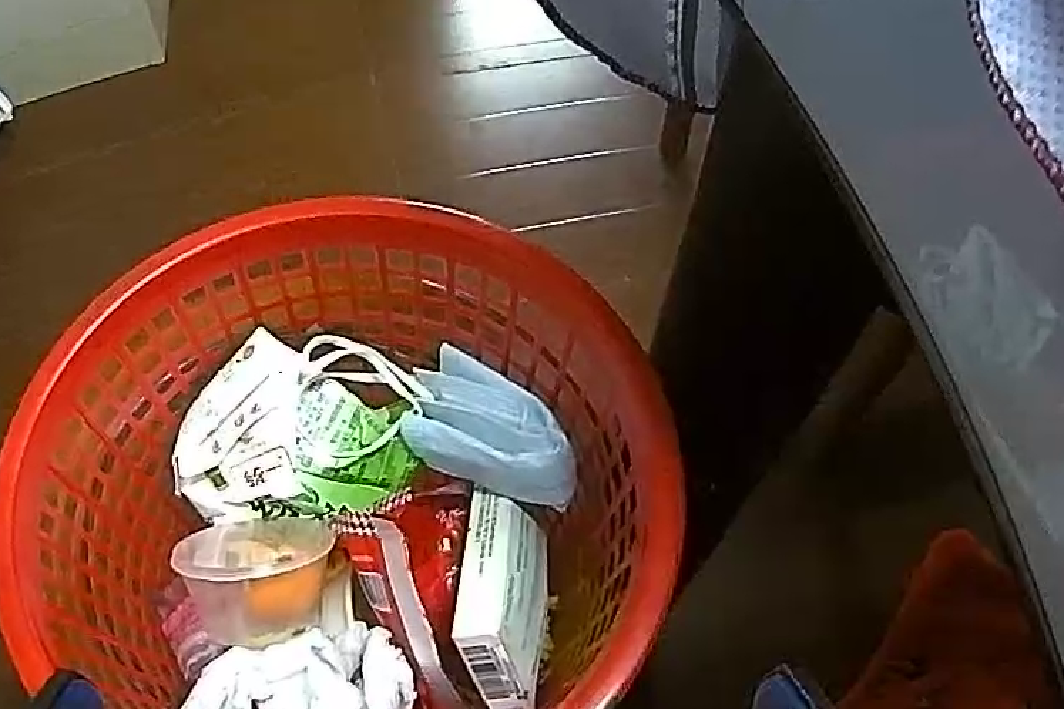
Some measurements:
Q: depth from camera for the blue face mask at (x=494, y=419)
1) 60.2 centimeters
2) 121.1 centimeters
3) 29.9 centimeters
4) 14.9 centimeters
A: 3) 29.9 centimeters
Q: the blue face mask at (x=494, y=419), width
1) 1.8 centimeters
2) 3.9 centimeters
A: 2) 3.9 centimeters
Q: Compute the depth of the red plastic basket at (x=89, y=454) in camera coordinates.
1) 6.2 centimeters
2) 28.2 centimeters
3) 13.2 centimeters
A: 2) 28.2 centimeters
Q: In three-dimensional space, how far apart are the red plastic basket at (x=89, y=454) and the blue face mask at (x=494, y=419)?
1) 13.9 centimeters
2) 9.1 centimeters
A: 1) 13.9 centimeters
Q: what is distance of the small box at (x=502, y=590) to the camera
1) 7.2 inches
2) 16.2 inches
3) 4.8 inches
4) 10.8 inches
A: 4) 10.8 inches
